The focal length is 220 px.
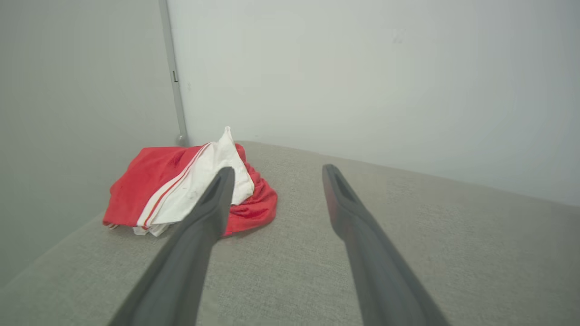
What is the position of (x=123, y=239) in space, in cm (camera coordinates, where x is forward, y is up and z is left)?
(26.7, -10.3, 20.4)

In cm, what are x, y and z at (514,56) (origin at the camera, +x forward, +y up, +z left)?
(46.7, 22.7, -51.0)

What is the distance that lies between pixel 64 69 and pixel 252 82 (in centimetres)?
44.1

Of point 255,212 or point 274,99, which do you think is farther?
point 274,99

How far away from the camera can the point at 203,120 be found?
31.41 inches

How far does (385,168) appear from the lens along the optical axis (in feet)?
1.52

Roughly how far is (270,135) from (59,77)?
53.1cm

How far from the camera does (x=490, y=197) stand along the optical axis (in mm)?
384

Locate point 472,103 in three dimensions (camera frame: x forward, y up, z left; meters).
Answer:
(0.528, 0.132, -0.454)

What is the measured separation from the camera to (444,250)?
0.26 metres

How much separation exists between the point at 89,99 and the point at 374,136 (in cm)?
74.3

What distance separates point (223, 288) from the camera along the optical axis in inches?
8.57

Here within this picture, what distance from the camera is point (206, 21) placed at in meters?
0.64

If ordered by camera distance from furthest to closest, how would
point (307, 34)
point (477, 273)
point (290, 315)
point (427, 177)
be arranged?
1. point (307, 34)
2. point (427, 177)
3. point (477, 273)
4. point (290, 315)

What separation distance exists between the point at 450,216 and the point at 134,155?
0.79 metres

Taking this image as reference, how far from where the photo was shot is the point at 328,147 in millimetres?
691

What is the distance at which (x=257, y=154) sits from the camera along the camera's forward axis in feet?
1.58

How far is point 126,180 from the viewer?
0.29 meters

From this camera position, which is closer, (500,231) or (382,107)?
(500,231)

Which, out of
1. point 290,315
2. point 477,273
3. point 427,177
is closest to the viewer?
point 290,315

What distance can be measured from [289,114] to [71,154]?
0.56 m

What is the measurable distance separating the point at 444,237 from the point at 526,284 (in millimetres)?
91

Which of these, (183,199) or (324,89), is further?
(324,89)
